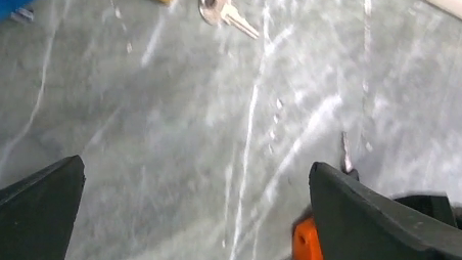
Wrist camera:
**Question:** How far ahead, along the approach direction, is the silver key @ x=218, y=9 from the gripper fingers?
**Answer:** About 9.7 centimeters, forward only.

